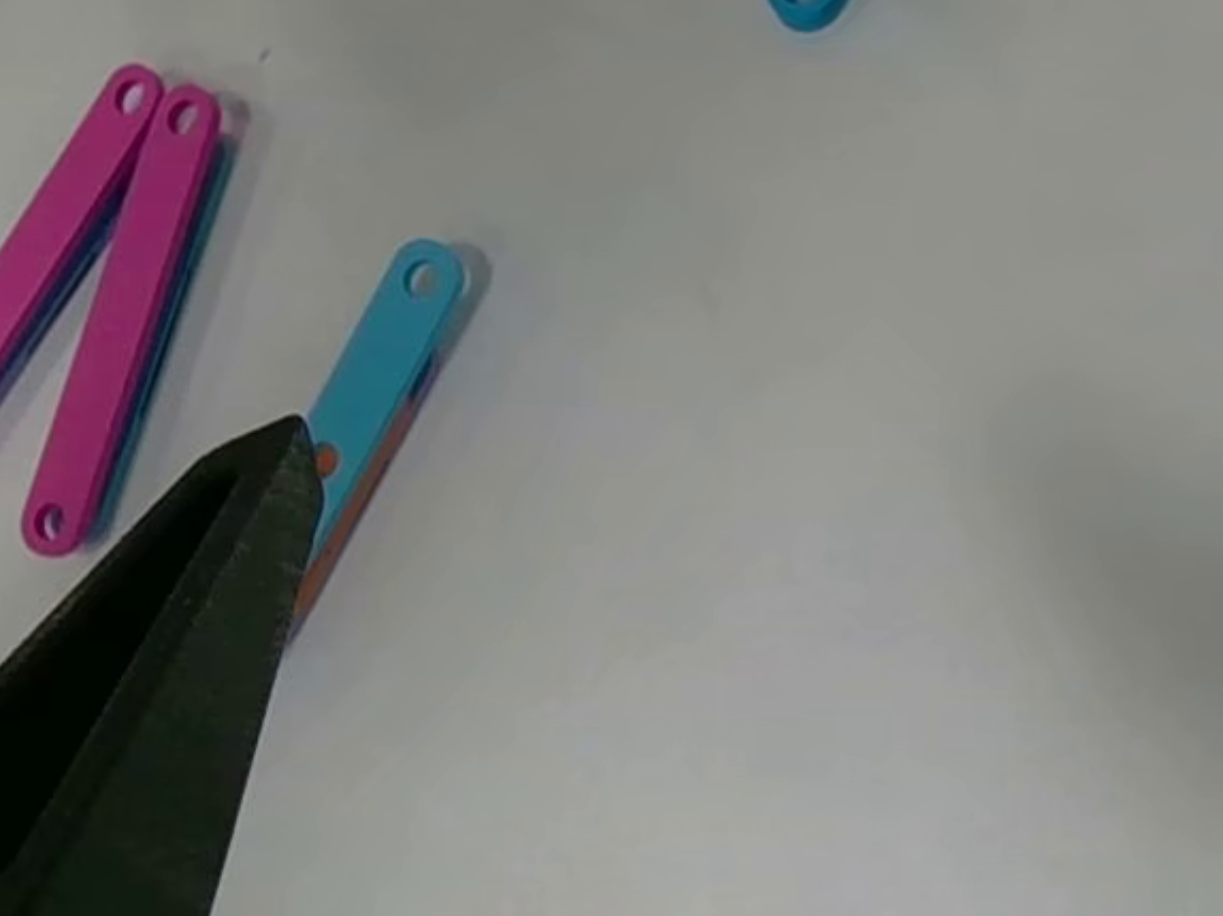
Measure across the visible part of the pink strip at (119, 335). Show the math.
Actual size ≈ 13.0 cm
Endpoints: (49, 554), (199, 87)
Apparent size = √((199 − 49)² + (554 − 87)²) = 490 px
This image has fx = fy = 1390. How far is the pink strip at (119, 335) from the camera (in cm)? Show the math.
Depth = focal length × actual size / apparent size = 1390 × 13.0 / 490 = 36.9 cm
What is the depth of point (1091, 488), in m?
0.291
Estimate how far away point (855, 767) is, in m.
0.295
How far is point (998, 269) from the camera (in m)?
0.305
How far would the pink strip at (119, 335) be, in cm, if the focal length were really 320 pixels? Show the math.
Depth = focal length × actual size / apparent size = 320 × 13.0 / 490 = 8.5 cm
